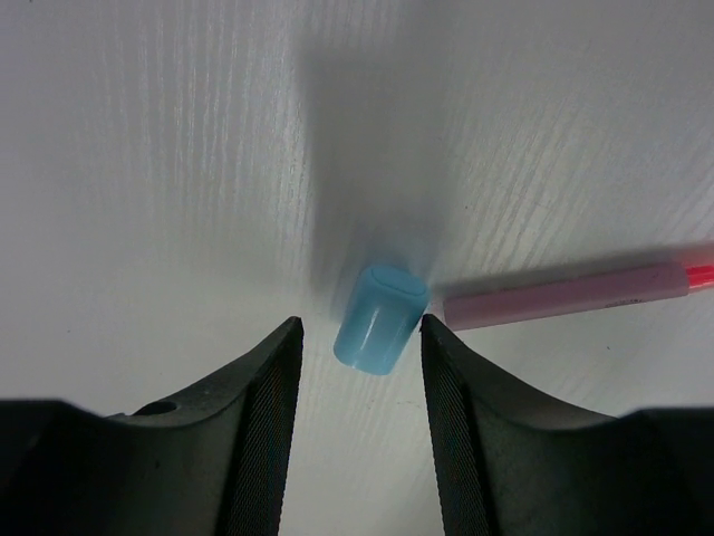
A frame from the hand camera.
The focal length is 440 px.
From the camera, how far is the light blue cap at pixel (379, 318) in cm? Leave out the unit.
14.5
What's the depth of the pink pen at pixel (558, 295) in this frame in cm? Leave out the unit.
14.5
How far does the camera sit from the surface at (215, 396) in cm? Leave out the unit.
8.2
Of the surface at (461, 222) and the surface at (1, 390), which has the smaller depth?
surface at (461, 222)
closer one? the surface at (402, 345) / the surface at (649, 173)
surface at (649, 173)
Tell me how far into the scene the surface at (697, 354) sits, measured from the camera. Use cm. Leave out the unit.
16.0
